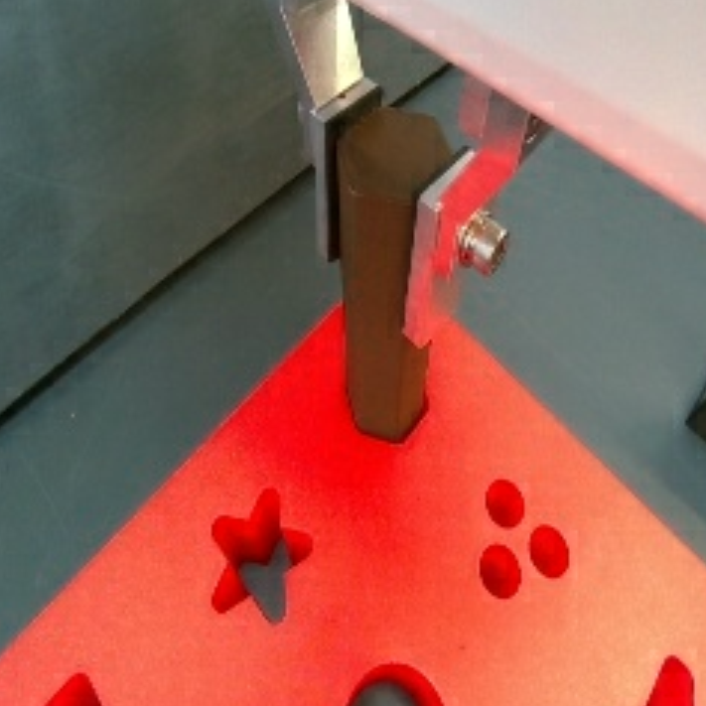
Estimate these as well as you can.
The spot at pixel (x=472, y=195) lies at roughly 10.9 cm from the camera.
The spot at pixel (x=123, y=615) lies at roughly 16.2 cm from the camera.
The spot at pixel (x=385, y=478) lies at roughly 18.4 cm from the camera.
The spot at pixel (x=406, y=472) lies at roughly 18.5 cm from the camera.
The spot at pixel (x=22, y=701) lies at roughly 15.0 cm from the camera.
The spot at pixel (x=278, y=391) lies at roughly 20.1 cm from the camera.
